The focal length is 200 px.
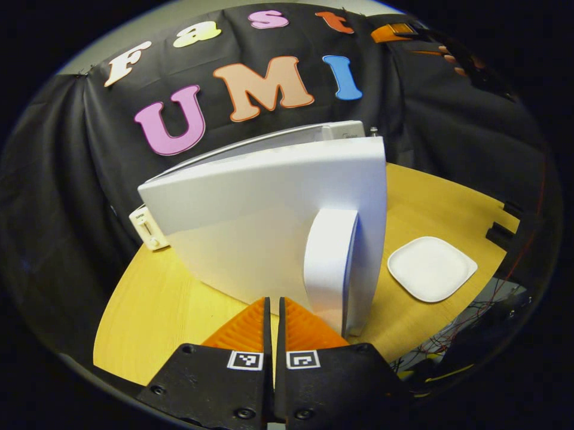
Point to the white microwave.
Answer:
(263, 197)

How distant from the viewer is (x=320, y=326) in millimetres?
93

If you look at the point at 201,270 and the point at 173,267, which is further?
the point at 173,267

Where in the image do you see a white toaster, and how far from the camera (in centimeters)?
(149, 227), 45.2 centimeters

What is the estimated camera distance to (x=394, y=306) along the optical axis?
193 mm

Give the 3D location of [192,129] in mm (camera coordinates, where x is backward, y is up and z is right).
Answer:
(-587, 367, -350)

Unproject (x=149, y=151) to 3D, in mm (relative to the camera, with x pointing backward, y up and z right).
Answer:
(-575, 294, -543)

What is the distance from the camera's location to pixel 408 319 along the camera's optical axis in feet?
0.551

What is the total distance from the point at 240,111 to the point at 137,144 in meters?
0.446

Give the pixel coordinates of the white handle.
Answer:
(332, 263)

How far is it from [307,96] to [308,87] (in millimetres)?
50

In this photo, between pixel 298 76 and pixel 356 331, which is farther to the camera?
pixel 298 76

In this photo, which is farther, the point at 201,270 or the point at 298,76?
the point at 298,76

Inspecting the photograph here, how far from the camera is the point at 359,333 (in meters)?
0.165

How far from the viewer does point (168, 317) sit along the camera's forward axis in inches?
9.46

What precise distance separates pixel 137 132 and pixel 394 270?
0.941 meters

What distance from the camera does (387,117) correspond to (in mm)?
733

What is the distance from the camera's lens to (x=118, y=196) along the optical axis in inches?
22.32

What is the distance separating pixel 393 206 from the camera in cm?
44.0

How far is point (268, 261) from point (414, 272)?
23.4 cm

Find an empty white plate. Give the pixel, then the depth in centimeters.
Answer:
(432,267), 22.7 centimeters

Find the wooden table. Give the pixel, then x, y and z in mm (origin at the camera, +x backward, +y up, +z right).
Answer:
(155, 310), at (-256, -209, -247)
